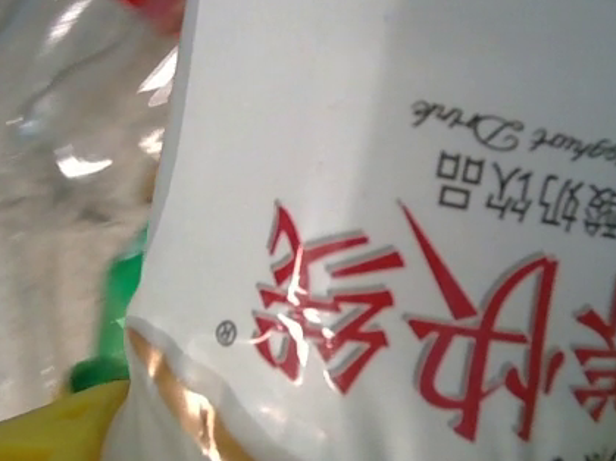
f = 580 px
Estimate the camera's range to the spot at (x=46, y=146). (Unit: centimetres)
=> 21.0
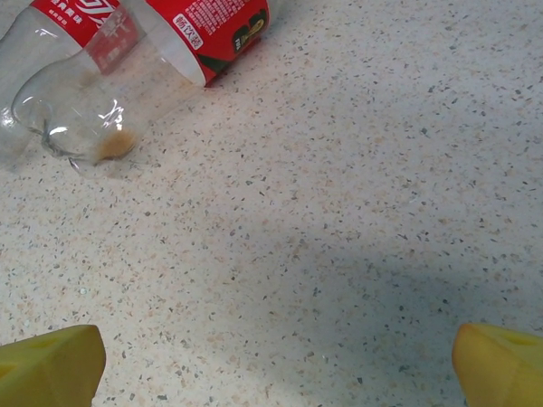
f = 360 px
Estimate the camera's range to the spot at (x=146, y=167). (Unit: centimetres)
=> 25.0
